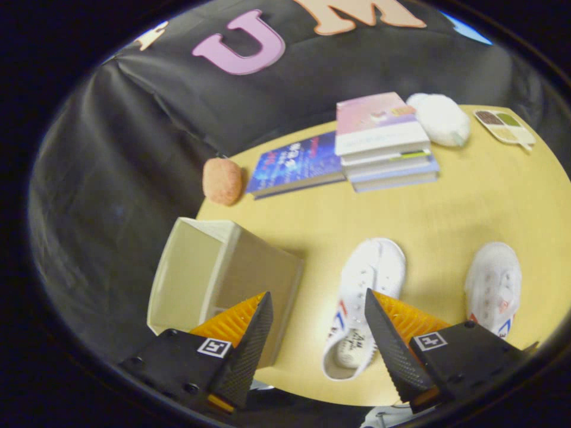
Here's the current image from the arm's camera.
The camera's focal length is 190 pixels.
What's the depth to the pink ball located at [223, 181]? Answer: I'd estimate 54.2 centimetres.
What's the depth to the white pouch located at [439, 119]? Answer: I'd estimate 23.8 centimetres.
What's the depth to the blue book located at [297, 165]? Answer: I'd estimate 45.2 centimetres.
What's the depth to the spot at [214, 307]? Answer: I'd estimate 19.1 centimetres.
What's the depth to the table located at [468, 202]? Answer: I'd estimate 21.6 centimetres.
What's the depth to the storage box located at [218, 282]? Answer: I'd estimate 20.1 centimetres.
